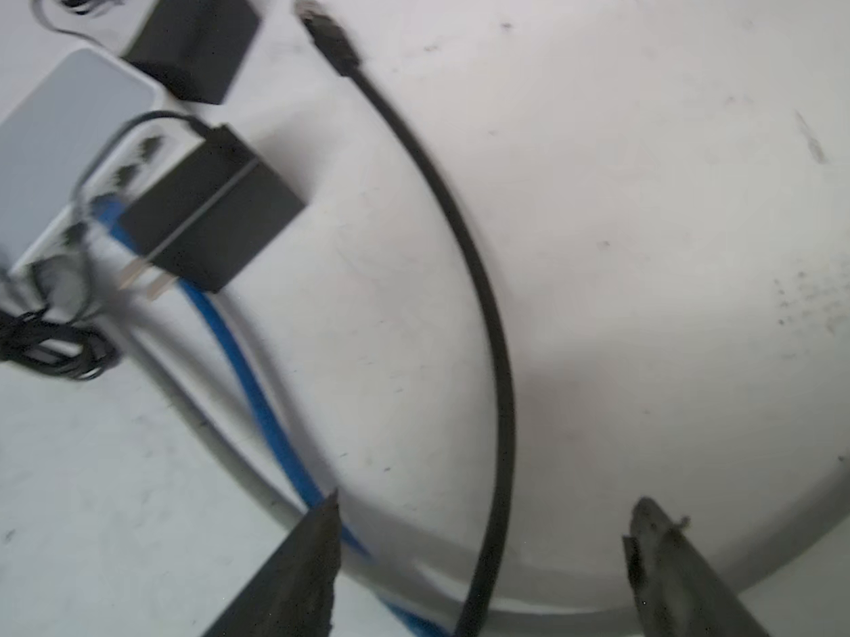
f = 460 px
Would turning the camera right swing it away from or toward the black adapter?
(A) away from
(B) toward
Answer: A
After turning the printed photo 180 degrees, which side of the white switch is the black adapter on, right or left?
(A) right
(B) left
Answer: B
